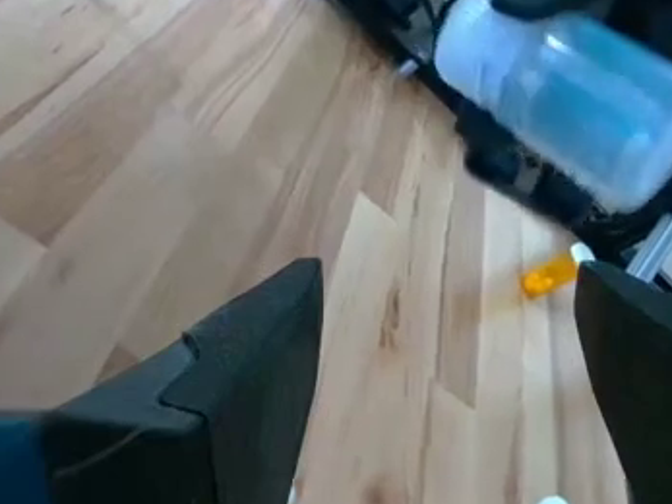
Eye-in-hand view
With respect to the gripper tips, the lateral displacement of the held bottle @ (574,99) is 4 cm right.
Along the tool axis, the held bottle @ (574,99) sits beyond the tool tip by 7 cm.
